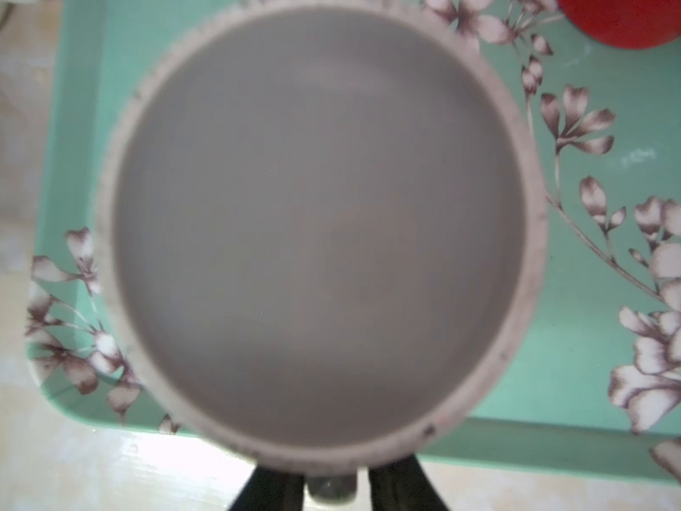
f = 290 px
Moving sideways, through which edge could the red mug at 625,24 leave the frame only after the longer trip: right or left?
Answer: Left
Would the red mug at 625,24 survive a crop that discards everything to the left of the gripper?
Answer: Yes
